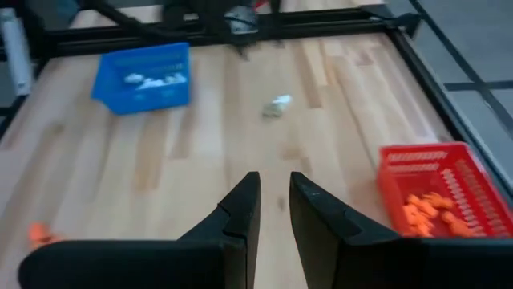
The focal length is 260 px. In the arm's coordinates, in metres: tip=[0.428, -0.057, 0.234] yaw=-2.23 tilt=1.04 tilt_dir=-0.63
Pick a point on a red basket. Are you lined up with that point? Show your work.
Red basket: at (422, 168)
Spot straight below the gripper: below the picture
Error right in the picture ≈ 0.208 m
Error up in the picture ≈ 0.142 m
Picture right, in the arm's axes = (cos(yaw), sin(yaw)) = (cos(-2.23), sin(-2.23)) = (-0.612, -0.790)
Picture up, in the arm's axes = (-sin(yaw), cos(yaw)) = (0.790, -0.612)
Move = error right × picture right + error up × picture up = 0.208 × (-0.612, -0.790) + 0.142 × (0.790, -0.612) = (-0.015, -0.251) m
Goal = tip + move = (0.428, -0.057) + (-0.015, -0.251) = (0.413, -0.308) m
Length of the move = √((-0.015)² + (-0.251)²) = 0.251 m
Lined up (within 0.02 m)? 0.251 ≥ 0.02, so no
